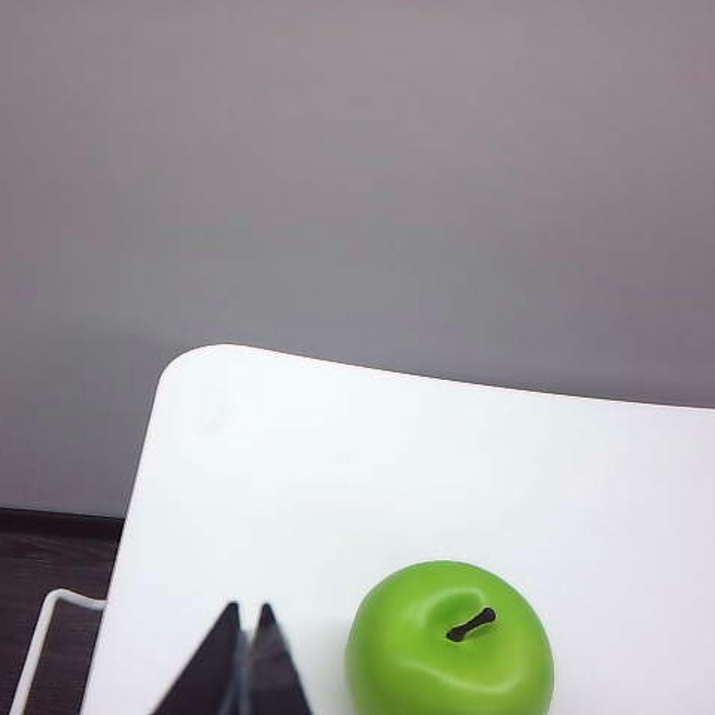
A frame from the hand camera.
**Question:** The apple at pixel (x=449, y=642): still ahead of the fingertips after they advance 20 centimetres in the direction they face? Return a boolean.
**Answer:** False

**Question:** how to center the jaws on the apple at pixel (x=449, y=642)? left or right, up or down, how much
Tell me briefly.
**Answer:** About 5.9 centimetres right and 13.4 centimetres down.

